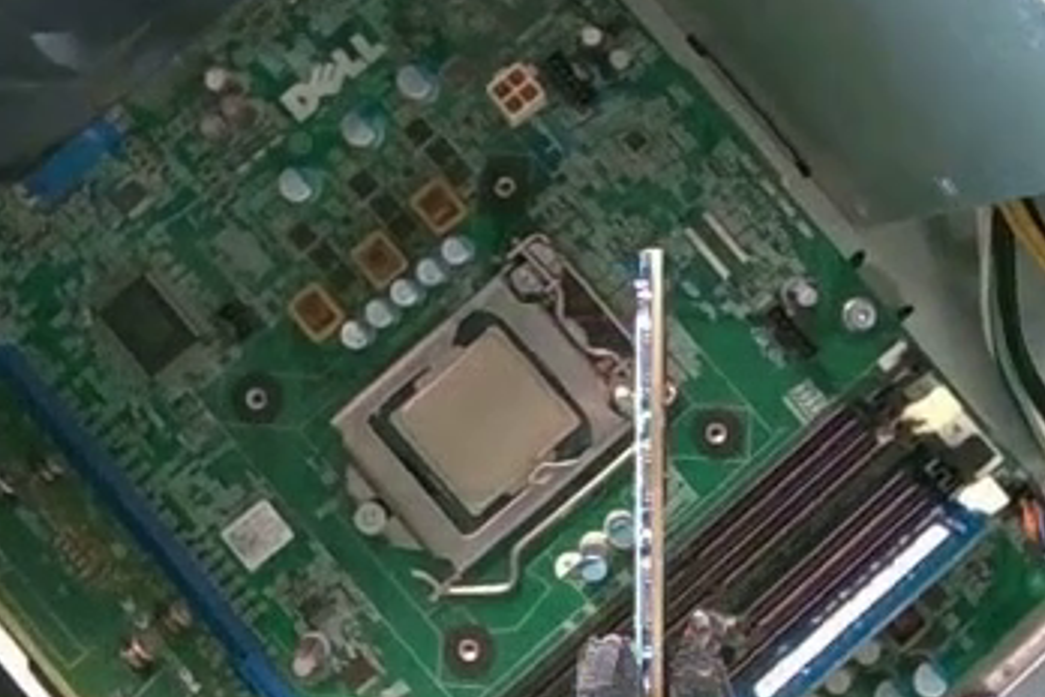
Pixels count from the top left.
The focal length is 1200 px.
Prompt: Should I tell a person facing the camera to turn to their right from the CPU socket to find the blue strip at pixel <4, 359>?
Response: yes

Prompt: Rotate the picture 90 degrees clockwise. Does the CPU socket end up below or above the blue strip?
Response: below

Prompt: Would lifting the green motherboard at pixel <286, 340> straight up in the picture leave it on the right side of the image?
Response: no

